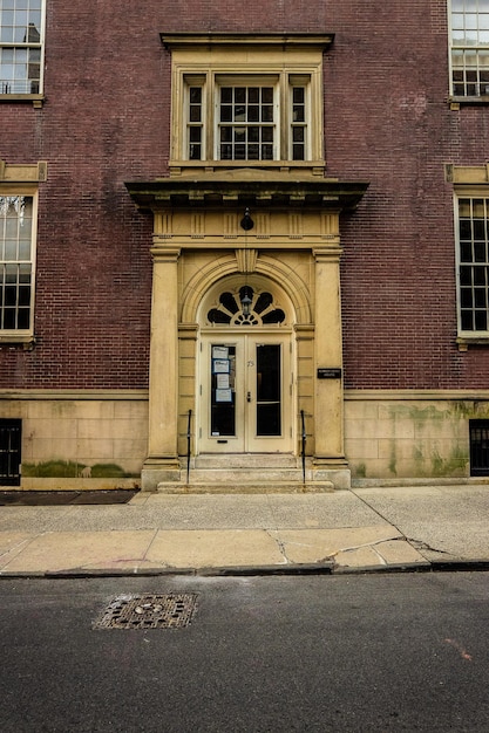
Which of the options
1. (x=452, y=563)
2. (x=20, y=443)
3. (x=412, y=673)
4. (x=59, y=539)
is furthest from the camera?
(x=20, y=443)

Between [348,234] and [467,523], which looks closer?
[467,523]

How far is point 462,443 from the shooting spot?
10.6m

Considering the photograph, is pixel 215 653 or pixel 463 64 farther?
pixel 463 64

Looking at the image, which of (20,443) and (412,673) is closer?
(412,673)

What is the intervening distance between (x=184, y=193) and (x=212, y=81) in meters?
2.78

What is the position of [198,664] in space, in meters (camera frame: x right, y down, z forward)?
(-0.33, 2.15, 3.83)

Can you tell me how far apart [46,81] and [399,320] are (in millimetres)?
8832

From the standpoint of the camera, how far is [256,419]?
1103 cm

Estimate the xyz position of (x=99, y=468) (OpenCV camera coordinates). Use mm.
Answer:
(-2865, 2022, 10484)

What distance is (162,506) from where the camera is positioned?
28.9ft

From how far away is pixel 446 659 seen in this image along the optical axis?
12.7 ft

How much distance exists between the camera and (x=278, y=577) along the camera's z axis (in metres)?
5.73

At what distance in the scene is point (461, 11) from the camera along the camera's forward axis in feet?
37.7

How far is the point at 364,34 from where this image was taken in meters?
11.1

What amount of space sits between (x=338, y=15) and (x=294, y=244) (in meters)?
5.04

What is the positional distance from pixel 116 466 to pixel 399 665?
7610 millimetres

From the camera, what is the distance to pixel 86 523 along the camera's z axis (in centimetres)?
780

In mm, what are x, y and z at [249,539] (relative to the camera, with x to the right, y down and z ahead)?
(61, 2246, 6910)

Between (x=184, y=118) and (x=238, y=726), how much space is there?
10950 millimetres

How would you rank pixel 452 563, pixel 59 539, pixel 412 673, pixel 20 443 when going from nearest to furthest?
pixel 412 673, pixel 452 563, pixel 59 539, pixel 20 443

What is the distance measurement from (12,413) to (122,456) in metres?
2.36

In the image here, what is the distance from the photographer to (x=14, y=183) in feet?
35.9
